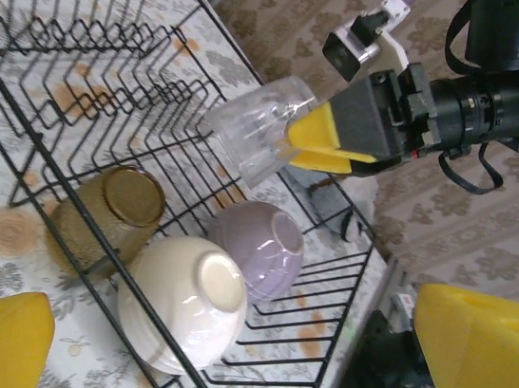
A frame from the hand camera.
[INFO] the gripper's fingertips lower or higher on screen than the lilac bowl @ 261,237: lower
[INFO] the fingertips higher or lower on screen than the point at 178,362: higher
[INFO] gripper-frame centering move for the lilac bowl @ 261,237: 3.5 cm right, 14.6 cm down
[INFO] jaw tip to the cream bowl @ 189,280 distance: 19.1 cm
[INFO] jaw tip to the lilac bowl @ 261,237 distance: 27.4 cm
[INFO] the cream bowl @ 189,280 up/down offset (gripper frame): 12.2 cm down
